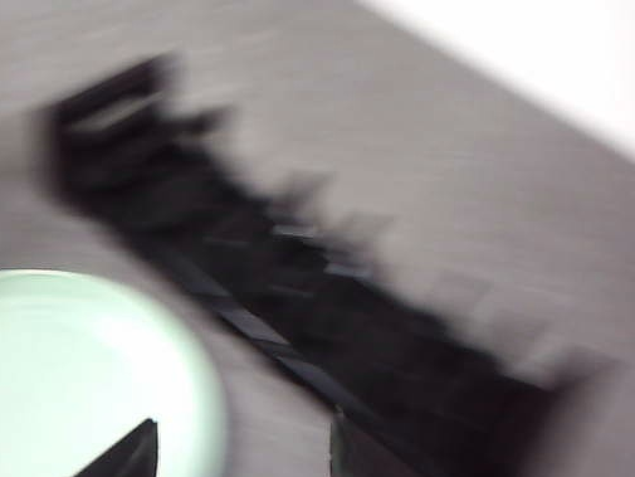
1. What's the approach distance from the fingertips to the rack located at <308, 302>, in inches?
About 11.0 in along the axis.
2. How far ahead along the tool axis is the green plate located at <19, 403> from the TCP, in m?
Roughly 0.196 m.
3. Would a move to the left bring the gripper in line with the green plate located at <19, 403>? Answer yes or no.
Yes.
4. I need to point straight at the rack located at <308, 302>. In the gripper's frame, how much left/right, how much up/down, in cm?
It's 4.8 cm right and 7.9 cm down in the gripper's frame.
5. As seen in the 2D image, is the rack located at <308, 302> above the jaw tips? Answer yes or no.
Yes.
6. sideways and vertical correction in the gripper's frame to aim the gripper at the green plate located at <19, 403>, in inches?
Go 5.4 in left and 4.4 in down.
